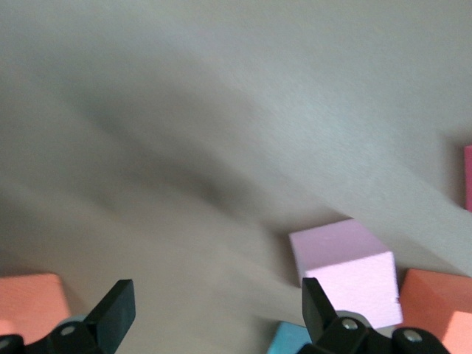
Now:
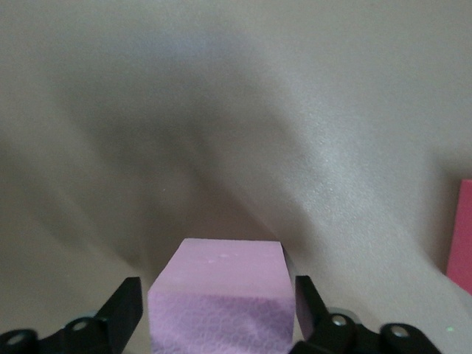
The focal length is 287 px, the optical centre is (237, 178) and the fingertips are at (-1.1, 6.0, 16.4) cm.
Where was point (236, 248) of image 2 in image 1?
[330, 231]
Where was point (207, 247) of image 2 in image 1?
[312, 235]
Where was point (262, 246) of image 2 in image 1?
[345, 225]
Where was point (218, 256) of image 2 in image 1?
[324, 239]
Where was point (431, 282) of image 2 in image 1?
[457, 217]
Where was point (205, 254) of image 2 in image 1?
[315, 240]
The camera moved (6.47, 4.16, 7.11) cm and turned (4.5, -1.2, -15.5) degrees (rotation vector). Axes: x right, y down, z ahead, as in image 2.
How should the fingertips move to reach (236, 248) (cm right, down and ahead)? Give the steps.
In image 1: (330, 231)
Lens distortion: small
With the camera's turn undone = (330, 231) rotated by (-4.5, 1.2, 15.5) degrees = (317, 279)
Shift in x = 317 - 236 = 81 px
Pixels from centre = 317 - 237 = 80 px
Depth = (focal length * move right - pixels from centre * move ahead) / shift = (287 * 6.47 - 80 * 7.11) / 81 = (1856.89 - 568.8) / 81 = 1288.09 / 81 = 15.9 cm
Right of the camera = (x - centre x) * depth / focal length = (236 - 237) * 15.9 / 287 = -0.1 cm
Down from the camera = (y - centre y) * depth / focal length = (248 - 178) * 15.9 / 287 = 3.9 cm
From the fingertips = (right, down, depth) - fingertips = (-0.1, 3.9, 15.9) - (-1.1, 6.0, 16.4) = (1.0, -2.1, -0.5) cm
Between the fingers? no
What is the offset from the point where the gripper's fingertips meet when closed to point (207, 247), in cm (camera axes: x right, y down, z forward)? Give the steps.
In image 1: (312, 235)
Lens distortion: small
With the camera's turn undone = (312, 235) rotated by (-4.5, 1.2, 15.5) degrees = (299, 278)
Shift in x = 299 - 207 = 92 px
Pixels from centre = 299 - 237 = 62 px
Depth = (focal length * move right - pixels from centre * move ahead) / shift = (287 * 6.47 - 62 * 7.11) / 92 = (1856.89 - 440.82) / 92 = 1416.07 / 92 = 15.4 cm
Right of the camera = (x - centre x) * depth / focal length = (207 - 237) * 15.4 / 287 = -1.6 cm
Down from the camera = (y - centre y) * depth / focal length = (247 - 178) * 15.4 / 287 = 3.7 cm
From the fingertips = (right, down, depth) - fingertips = (-1.6, 3.7, 15.4) - (-1.1, 6.0, 16.4) = (-0.5, -2.3, -1.0) cm
Between the fingers? no
